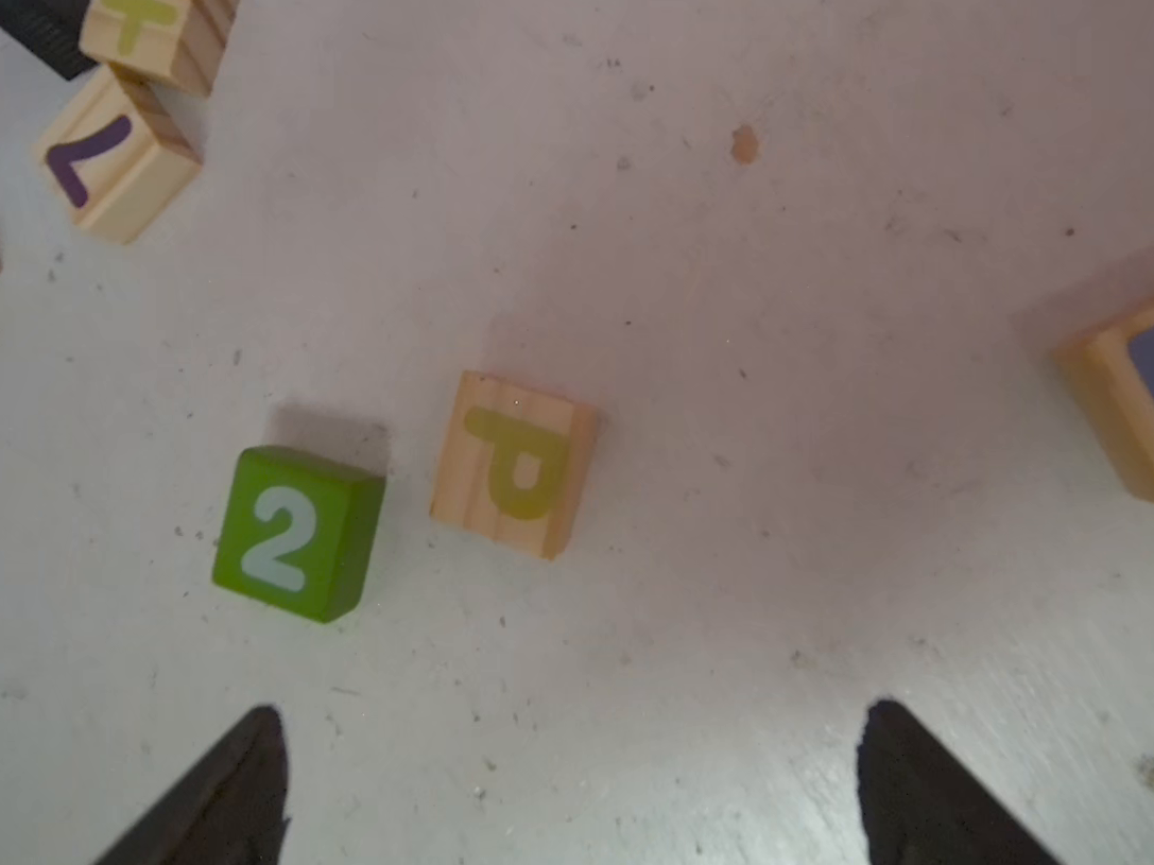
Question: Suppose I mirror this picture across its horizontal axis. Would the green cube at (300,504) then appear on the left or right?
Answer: left

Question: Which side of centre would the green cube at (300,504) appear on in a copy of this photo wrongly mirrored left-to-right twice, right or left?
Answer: left

